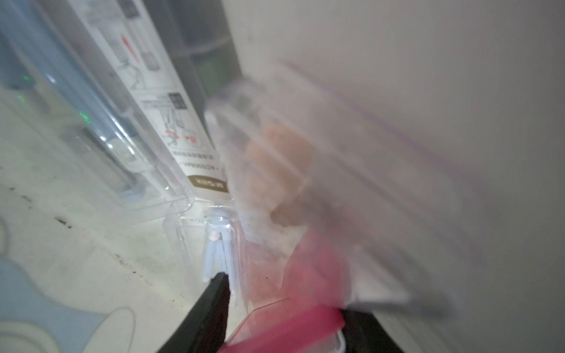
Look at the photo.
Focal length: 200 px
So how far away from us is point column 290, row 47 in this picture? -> Around 4.9 centimetres
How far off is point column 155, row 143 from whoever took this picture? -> Around 8.1 centimetres
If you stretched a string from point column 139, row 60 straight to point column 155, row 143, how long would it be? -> Around 3.4 centimetres
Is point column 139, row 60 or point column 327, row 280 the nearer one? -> Point column 139, row 60
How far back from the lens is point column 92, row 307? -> Around 12.1 centimetres
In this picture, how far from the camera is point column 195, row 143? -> Around 7.3 centimetres
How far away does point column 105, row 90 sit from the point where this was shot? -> Around 6.7 centimetres
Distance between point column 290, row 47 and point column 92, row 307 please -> Around 17.4 centimetres
